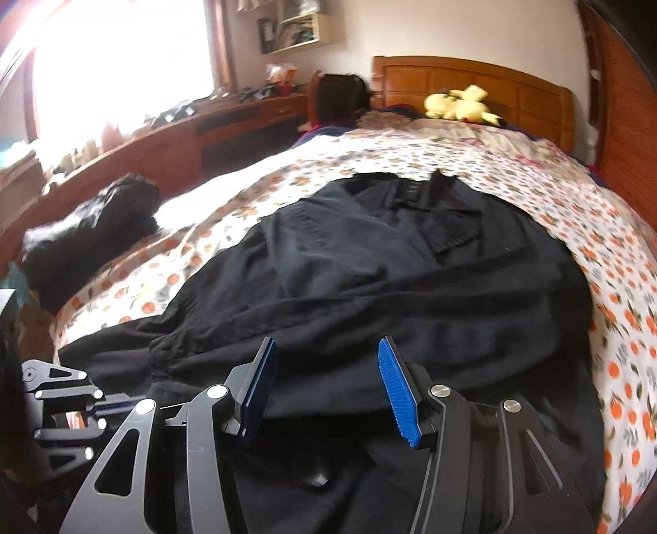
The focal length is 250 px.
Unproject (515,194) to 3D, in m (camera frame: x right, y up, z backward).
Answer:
(0.454, 0.208, -0.465)

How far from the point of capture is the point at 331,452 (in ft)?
0.430

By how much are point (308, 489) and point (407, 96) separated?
1969mm

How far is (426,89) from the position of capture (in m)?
1.274

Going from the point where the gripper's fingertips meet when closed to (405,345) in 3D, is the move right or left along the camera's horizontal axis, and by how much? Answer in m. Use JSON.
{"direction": "right", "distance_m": 0.054}

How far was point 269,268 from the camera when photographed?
295 mm

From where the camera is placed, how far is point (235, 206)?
0.467 m

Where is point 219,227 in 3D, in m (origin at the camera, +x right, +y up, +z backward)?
(-0.196, 0.093, -0.416)

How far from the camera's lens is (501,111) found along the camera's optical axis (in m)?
1.070

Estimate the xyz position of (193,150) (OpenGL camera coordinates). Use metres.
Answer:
(-0.701, 0.663, -1.045)

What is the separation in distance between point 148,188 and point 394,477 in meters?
0.642

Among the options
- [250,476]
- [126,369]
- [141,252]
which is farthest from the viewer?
[141,252]

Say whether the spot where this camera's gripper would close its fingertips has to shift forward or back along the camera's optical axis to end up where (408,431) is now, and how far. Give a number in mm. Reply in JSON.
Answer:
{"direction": "back", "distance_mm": 61}

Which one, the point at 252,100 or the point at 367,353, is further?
the point at 252,100

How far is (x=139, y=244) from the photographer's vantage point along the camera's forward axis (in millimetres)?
427

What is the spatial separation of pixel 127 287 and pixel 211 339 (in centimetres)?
25.7

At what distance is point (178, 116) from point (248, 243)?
52.22 inches

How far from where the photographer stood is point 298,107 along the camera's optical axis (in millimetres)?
1547

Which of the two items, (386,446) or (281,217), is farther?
(281,217)

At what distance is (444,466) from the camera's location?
45 mm

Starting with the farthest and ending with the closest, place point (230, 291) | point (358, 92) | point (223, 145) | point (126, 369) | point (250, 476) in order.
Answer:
point (358, 92) > point (223, 145) > point (230, 291) > point (126, 369) > point (250, 476)

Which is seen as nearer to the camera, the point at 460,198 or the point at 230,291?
the point at 230,291

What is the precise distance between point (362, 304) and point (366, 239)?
14.0 centimetres

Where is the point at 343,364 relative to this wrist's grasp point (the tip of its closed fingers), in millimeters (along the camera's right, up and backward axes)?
(9, -23, -41)

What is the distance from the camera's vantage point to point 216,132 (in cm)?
113.0

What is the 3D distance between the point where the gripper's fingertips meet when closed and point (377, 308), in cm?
7.5

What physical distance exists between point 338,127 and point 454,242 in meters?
1.127
